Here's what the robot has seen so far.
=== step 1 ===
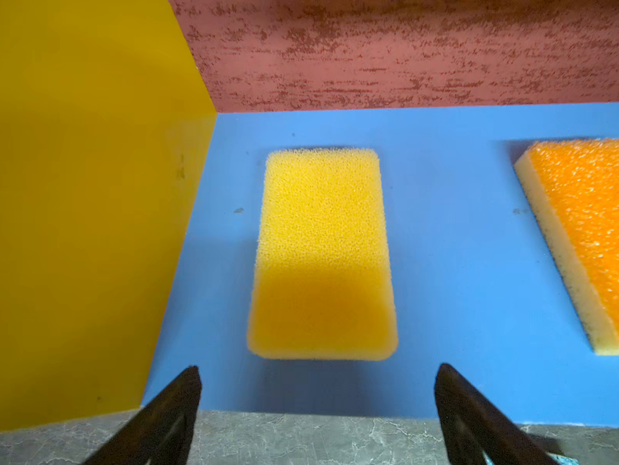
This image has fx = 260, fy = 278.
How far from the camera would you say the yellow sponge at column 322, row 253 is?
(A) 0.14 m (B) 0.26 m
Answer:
(A)
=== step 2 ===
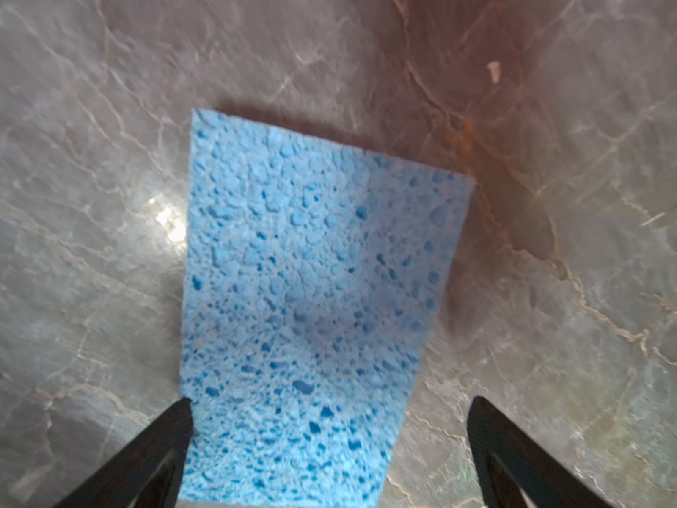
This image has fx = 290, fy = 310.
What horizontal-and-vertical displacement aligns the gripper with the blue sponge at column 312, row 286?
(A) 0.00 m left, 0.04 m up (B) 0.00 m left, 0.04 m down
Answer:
(A)
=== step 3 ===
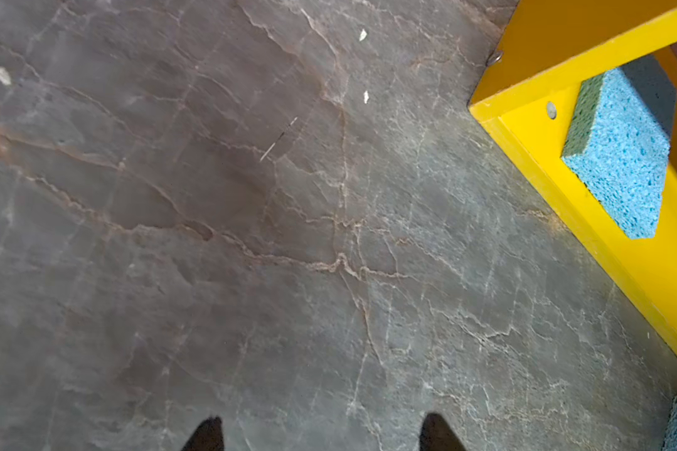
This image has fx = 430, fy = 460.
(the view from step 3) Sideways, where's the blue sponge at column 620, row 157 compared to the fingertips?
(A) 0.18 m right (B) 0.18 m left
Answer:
(A)
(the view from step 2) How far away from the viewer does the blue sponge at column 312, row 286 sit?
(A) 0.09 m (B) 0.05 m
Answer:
(A)
